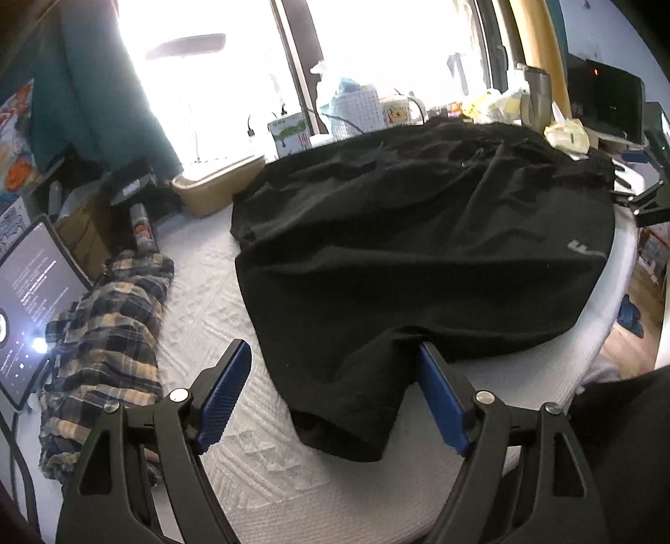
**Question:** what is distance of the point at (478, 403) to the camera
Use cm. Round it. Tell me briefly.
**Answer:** It's 6 cm away.

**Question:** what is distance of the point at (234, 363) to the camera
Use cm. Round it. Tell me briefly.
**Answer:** It's 9 cm away.

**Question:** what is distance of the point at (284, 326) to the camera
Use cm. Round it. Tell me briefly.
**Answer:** It's 15 cm away.

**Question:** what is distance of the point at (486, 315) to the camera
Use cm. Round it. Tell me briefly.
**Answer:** It's 13 cm away.

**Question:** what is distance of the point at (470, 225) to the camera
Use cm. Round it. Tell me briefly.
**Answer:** It's 18 cm away.

